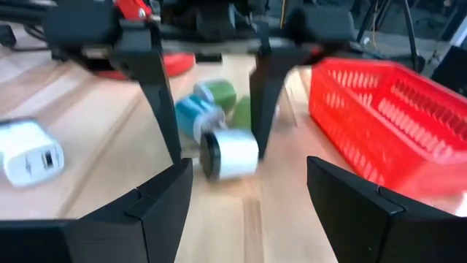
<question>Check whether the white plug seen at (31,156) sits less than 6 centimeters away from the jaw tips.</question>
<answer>no</answer>
